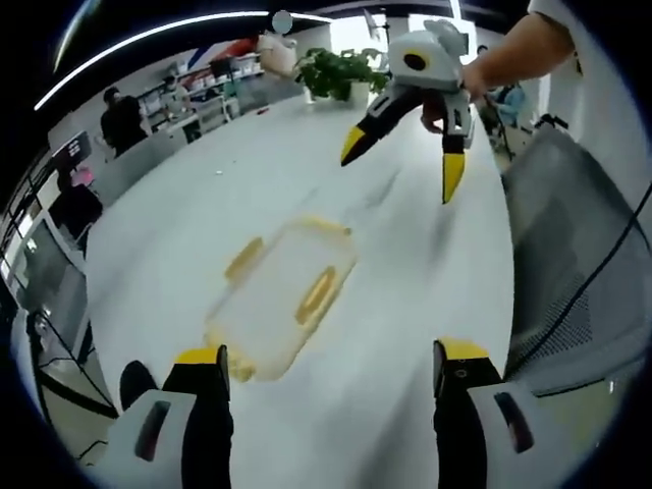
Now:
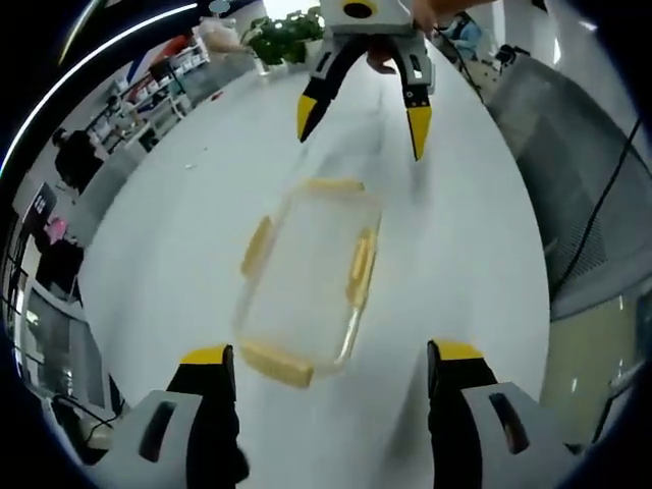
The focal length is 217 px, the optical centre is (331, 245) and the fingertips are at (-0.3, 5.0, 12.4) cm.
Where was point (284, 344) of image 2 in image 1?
[240, 342]
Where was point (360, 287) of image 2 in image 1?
[312, 314]
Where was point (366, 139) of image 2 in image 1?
[373, 189]
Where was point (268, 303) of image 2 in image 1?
[239, 307]
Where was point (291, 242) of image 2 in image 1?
[274, 264]
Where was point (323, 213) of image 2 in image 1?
[307, 246]
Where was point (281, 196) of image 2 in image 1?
[283, 222]
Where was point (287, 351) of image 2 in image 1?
[240, 349]
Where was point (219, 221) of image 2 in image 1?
[225, 229]
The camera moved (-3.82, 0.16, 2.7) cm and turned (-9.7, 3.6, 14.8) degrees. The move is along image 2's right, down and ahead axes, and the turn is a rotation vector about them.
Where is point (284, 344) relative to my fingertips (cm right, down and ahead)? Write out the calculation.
Same point in image 1: (240, 342)
Lens distortion: too large to triangulate
Depth by eye ≈ 16.5 cm
Right of the camera ≈ -4.0 cm
Down from the camera ≈ 8.2 cm
From the fingertips = (right, down, depth) - fingertips = (-4.0, 8.2, 16.5) - (-0.3, 5.0, 12.4) = (-3.7, 3.2, 4.1) cm
Between the fingers? no
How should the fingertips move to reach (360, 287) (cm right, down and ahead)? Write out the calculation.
Same point in image 1: (312, 314)
Lens distortion: small
With the camera's turn undone = (312, 314) rotated by (9.7, -3.6, -14.8) degrees = (312, 280)
Parallax in x = 312 - 360 = -48 px
Pixels from centre = 312 - 331 = -19 px
Depth = (focal length · move right - pixels from centre · move ahead) / parallax = (217 · (-3.82) - (-19) · 2.7) / (-48) = (-828.94 - (-51.3)) / (-48) = -777.64 / (-48) = 16.2 cm
Right of the camera = (x - centre x) · depth / focal length = (360 - 331) · 16.2 / 217 = 2.2 cm
Down from the camera = (y - centre y) · depth / focal length = (287 - 245) · 16.2 / 217 = 3.1 cm
From the fingertips = (right, down, depth) - fingertips = (2.2, 3.1, 16.2) - (-0.3, 5.0, 12.4) = (2.5, -1.9, 3.8) cm
Between the fingers? no
